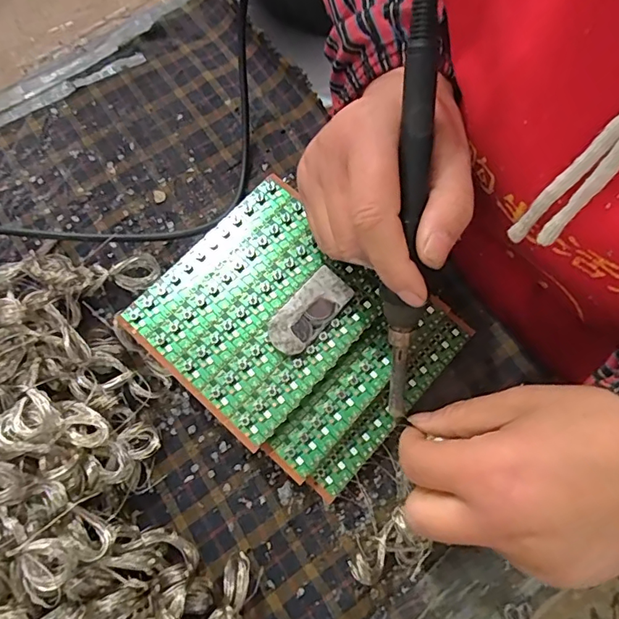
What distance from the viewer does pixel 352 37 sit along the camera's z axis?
10.36 inches

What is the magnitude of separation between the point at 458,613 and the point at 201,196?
28.2 centimetres

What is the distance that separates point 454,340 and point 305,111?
0.19 m

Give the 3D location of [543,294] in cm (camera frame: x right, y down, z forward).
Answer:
(13.5, -0.9, 27.8)

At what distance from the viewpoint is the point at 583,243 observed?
204 millimetres

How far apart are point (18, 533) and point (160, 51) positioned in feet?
1.04

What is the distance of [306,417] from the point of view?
10.08 inches

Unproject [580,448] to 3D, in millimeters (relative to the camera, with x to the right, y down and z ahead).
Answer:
(104, 53, 185)

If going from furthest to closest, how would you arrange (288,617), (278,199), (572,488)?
1. (278,199)
2. (288,617)
3. (572,488)

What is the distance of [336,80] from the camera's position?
0.29 metres

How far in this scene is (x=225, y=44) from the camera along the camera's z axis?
1.151ft

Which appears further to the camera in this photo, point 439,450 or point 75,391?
point 75,391

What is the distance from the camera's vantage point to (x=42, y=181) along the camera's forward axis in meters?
0.32

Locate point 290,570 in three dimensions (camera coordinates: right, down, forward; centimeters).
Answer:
(-1.0, 13.7, 25.3)

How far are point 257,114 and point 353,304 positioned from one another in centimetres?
16.0

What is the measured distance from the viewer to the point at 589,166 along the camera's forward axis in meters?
0.18

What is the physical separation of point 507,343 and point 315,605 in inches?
7.07

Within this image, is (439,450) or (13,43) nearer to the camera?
(439,450)

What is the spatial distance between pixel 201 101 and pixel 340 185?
0.571ft

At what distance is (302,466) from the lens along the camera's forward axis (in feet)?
0.81

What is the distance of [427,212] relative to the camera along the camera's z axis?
0.21 meters

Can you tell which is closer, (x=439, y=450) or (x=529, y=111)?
(x=529, y=111)

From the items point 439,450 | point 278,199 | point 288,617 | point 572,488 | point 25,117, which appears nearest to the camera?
point 572,488
